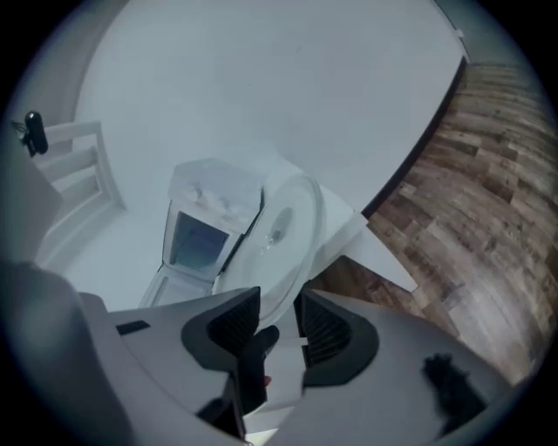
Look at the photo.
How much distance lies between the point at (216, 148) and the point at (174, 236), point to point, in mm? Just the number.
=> 436
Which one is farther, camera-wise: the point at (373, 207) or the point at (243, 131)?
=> point at (373, 207)
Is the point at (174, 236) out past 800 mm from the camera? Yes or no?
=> no
